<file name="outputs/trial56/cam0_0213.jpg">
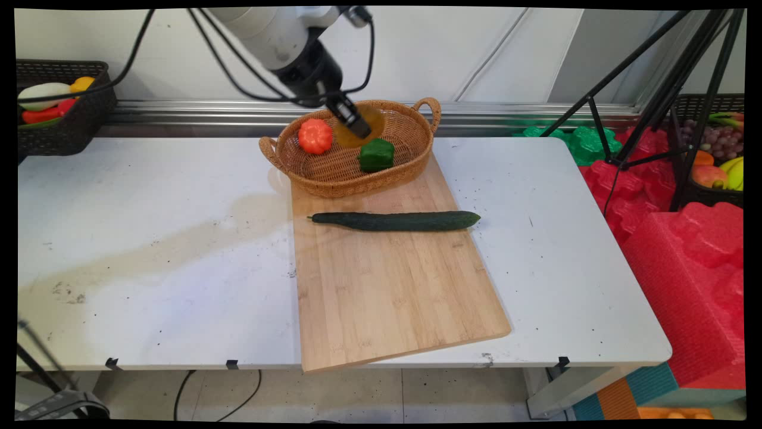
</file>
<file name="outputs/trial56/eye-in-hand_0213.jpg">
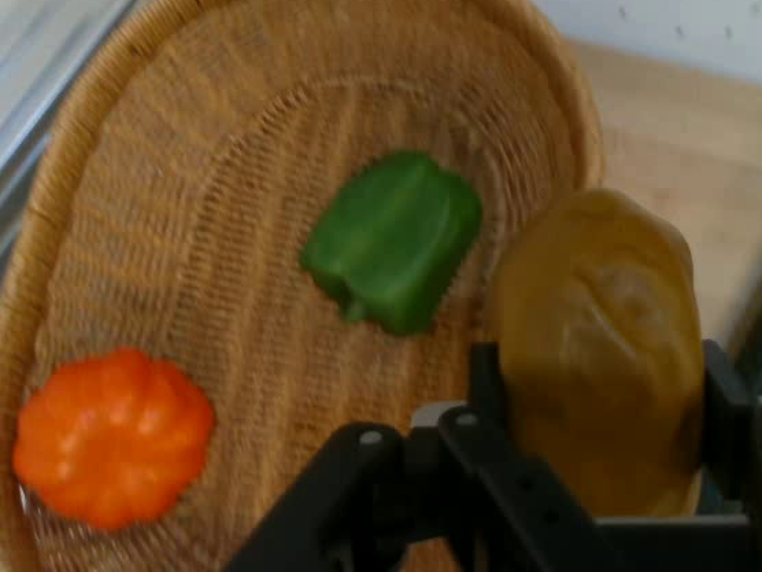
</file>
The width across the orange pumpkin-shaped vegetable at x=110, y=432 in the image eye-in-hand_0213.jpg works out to 78 mm.
